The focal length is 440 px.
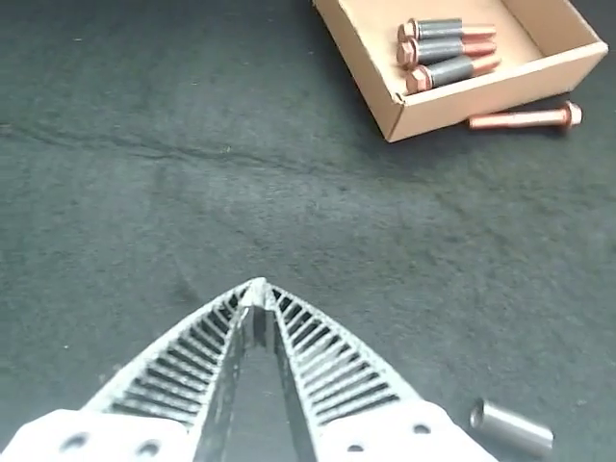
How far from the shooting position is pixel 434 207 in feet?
0.861

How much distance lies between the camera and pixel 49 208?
23.2 cm

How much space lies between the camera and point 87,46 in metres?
0.273

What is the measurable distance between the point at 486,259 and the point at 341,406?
0.643 feet

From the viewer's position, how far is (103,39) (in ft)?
0.907

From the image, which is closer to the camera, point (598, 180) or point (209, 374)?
point (209, 374)

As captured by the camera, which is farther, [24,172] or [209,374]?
[24,172]

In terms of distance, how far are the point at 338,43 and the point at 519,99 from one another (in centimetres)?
12.2

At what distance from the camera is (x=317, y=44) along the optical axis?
0.299 metres

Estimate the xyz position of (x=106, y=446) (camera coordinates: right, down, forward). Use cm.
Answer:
(-3.2, 3.7, 7.2)

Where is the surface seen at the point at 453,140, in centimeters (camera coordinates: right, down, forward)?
(10.0, -5.4, 28.1)

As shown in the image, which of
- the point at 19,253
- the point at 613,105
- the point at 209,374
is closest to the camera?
the point at 209,374

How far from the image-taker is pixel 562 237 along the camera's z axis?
0.873 feet

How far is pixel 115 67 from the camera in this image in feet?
0.882

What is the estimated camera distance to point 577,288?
0.832ft

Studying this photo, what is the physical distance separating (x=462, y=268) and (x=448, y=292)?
0.059 feet

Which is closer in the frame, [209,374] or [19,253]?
[209,374]

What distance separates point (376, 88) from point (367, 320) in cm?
13.3

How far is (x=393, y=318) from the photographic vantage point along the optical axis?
233 mm

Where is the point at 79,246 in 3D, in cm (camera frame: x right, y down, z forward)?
(-11.2, 1.2, 22.5)

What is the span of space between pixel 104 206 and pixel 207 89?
0.095 meters

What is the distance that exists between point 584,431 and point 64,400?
0.830 feet

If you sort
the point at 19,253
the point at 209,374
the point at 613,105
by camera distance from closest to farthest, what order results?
the point at 209,374 < the point at 19,253 < the point at 613,105
